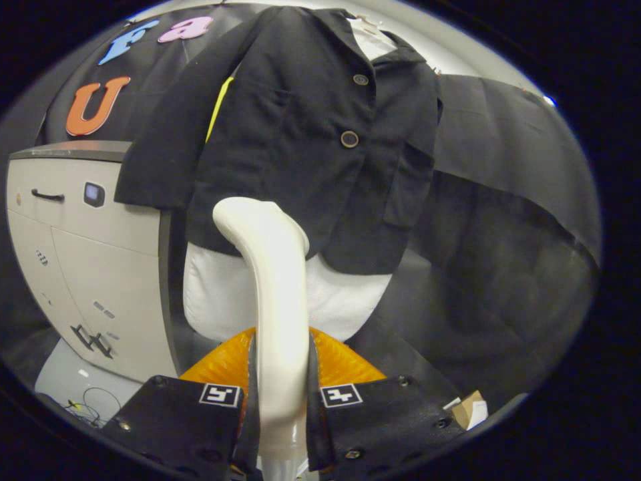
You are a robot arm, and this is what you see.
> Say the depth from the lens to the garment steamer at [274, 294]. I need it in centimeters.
Somewhere near 12 cm.
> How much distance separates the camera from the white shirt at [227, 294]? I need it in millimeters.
Maybe 250 mm.
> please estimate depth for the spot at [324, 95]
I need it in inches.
About 8 in.
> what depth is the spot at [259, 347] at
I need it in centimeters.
Around 10 cm.
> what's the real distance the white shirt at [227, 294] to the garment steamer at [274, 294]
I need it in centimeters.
It comes to 17 cm.
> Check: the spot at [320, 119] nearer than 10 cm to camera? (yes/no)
No
